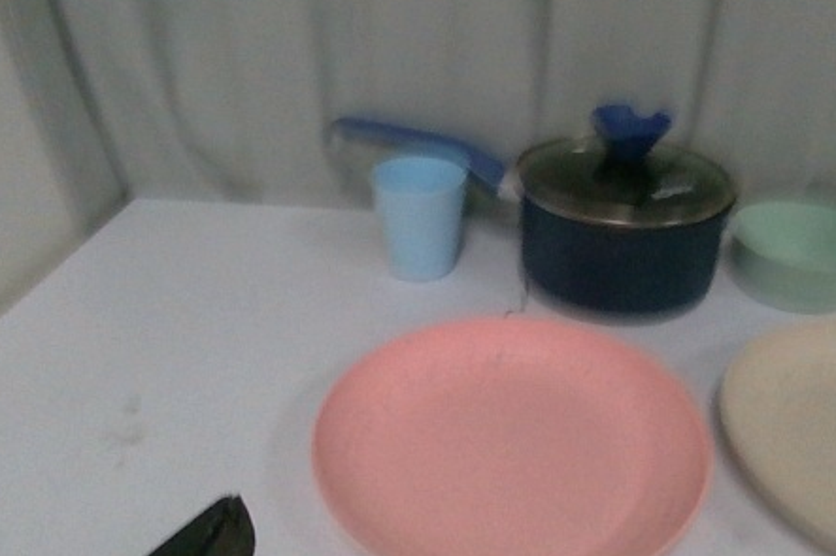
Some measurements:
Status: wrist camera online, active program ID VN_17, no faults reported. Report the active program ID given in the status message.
The active program ID is VN_17.
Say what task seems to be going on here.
Handling or arranging kitchenware on a table
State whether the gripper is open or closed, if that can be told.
It can't be told, because only one dark tip that may be part of the gripper is in view.
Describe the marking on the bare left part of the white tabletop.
Faint grey smudges
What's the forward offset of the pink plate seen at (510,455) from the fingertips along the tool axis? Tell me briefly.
About 11.3 inches along the axis.
